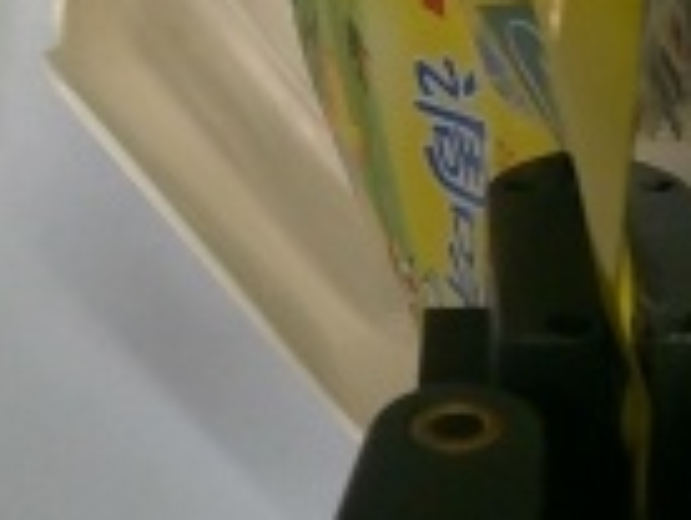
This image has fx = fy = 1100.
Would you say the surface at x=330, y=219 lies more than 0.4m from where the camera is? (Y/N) N
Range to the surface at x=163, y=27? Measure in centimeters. 30.4cm
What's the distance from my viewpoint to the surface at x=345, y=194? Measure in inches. 12.5in
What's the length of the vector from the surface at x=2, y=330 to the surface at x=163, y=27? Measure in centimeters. 9.6cm
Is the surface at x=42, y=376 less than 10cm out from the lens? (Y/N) N
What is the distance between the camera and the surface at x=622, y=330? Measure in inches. 3.1in
